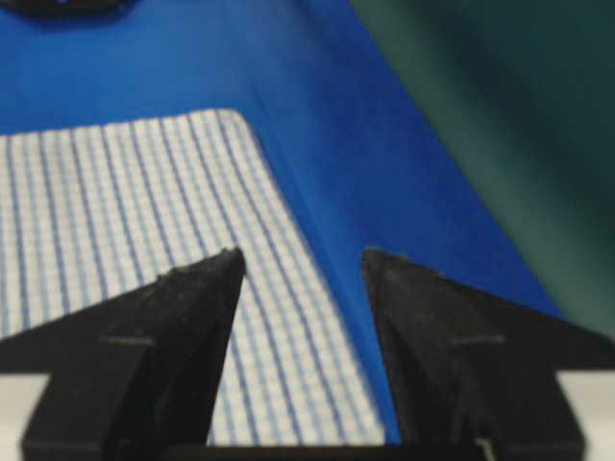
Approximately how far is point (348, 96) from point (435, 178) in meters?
0.14

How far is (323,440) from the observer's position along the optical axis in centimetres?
39.9

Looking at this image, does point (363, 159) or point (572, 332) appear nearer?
point (572, 332)

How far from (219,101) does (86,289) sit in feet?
0.84

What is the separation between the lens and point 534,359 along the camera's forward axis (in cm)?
8.3

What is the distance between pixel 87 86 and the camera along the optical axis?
60.3cm

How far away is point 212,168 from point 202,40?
217 mm

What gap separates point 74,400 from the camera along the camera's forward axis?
78 mm

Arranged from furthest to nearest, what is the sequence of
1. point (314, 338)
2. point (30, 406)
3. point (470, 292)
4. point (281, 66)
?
point (281, 66) > point (314, 338) > point (470, 292) > point (30, 406)

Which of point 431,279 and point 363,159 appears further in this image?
point 363,159

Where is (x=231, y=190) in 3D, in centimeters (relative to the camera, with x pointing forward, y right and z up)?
(53.3, -6.2, 4.2)

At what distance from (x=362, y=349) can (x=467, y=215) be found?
0.602 feet

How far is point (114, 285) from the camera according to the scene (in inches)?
17.73

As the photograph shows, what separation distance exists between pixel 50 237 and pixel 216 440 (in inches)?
8.12

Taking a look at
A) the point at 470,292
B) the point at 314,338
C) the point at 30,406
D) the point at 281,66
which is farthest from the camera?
the point at 281,66

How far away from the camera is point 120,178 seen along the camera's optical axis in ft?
1.72

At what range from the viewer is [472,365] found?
0.274 feet

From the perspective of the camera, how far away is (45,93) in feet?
1.93

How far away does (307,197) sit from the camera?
54.2 centimetres

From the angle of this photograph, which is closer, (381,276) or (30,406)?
(30,406)

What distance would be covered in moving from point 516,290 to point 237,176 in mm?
252

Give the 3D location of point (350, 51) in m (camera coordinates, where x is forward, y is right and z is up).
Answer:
(0.729, 0.054, 0.220)

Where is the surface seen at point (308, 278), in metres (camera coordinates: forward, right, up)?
(0.481, 0.004, -0.030)
